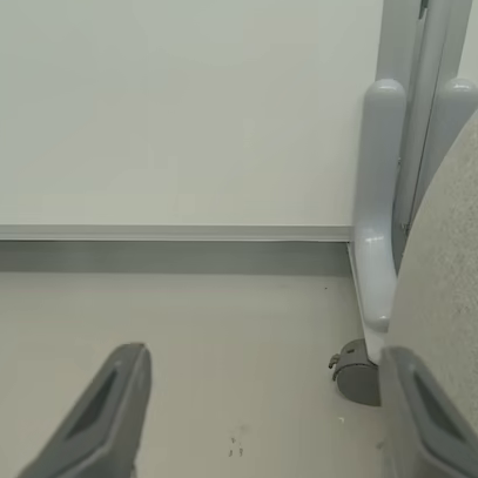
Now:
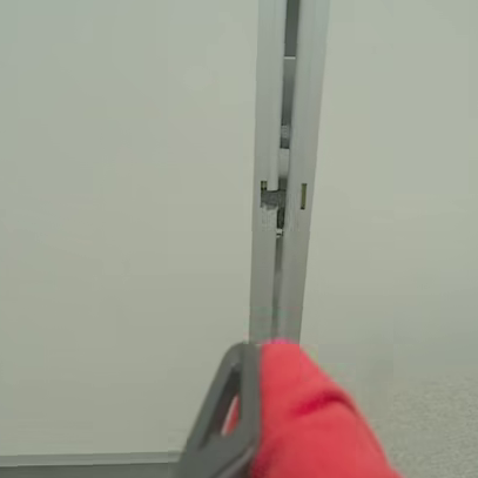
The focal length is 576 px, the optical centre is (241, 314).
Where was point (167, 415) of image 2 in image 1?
[248, 170]
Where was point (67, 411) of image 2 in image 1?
[107, 163]
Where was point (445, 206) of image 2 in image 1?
out of view
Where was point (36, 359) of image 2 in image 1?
[55, 80]
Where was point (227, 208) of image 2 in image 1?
out of view
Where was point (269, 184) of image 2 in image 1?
out of view
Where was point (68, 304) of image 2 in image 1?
out of view
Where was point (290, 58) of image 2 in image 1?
out of view
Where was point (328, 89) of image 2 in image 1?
out of view
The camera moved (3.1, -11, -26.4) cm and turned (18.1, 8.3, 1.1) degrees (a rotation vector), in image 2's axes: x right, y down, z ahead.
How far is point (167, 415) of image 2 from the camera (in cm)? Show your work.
Match in image 1: (248, 170)
Lens distortion: small
Without the rotation = (248, 170) rotated by (-18.1, -8.3, -1.1) degrees = (163, 355)
Disparity in y = 355 - 415 = -60 px
Pixels from centre = 355 - 314 = 41 px
Depth = (focal length × move down - pixels from centre × move ahead) / disparity = (576 × (-11) - 41 × (-26.4)) / (-60) = (-6336 - (-1082.4)) / (-60) = -5253.6 / (-60) = 87.6 cm
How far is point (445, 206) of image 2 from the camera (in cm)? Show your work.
Match in image 1: out of view, so can't triangulate
Depth by eye ≈ 78.8 cm
